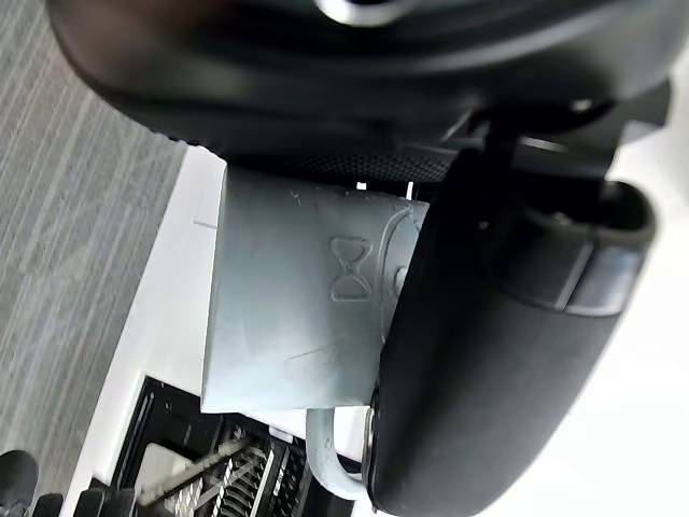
checking depth order, the spot at pixel (x=26, y=294) or the spot at pixel (x=335, y=226) nearer the camera? Tell me briefly.
Closer: the spot at pixel (x=335, y=226)

checking depth order, the spot at pixel (x=65, y=411) or the spot at pixel (x=493, y=377) nearer the camera? Tell me briefly.
Closer: the spot at pixel (x=493, y=377)

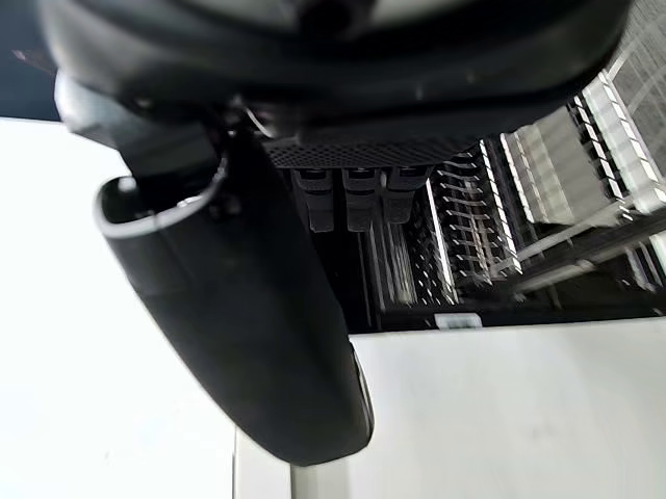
checking depth order, the spot at pixel (x=205, y=313) or the spot at pixel (x=523, y=451) nearer the camera? Tell me briefly.
Closer: the spot at pixel (x=205, y=313)

checking depth order, the spot at pixel (x=321, y=419) or the spot at pixel (x=176, y=150) nearer the camera? Tell me briefly.
Closer: the spot at pixel (x=176, y=150)

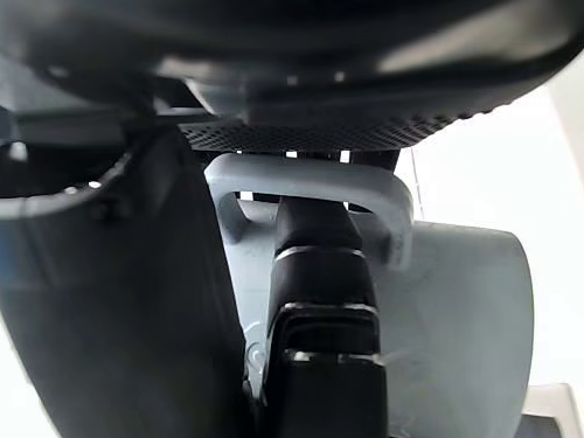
checking depth order, the spot at pixel (x=312, y=314) or the spot at pixel (x=216, y=193) nearer the camera? Tell me briefly.
Closer: the spot at pixel (x=312, y=314)

checking depth order, the spot at pixel (x=457, y=359) or the spot at pixel (x=310, y=126) nearer the camera? Tell me briefly.
Closer: the spot at pixel (x=310, y=126)

